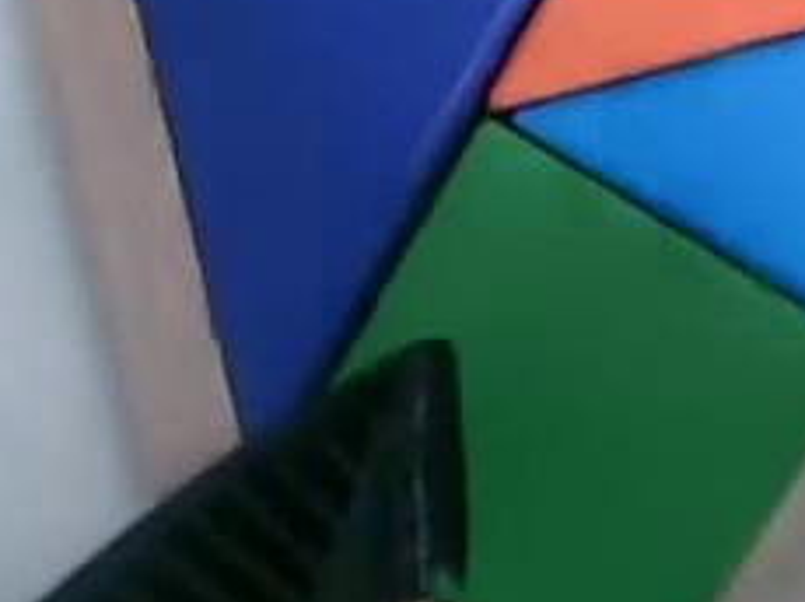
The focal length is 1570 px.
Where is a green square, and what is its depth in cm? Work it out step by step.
Position in the image: (652, 393)
Edges: (379, 306), (750, 538)
Span in the image = √((750 - 379)² + (538 - 306)²) = 438 px
Real span ≈ 4.1 cm
Distance from the camera = focal length × real span / span in the image = 1570 × 4.1 / 438 = 14.7 cm
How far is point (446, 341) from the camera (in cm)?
14.7
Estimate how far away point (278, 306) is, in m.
0.15
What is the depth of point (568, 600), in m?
0.15
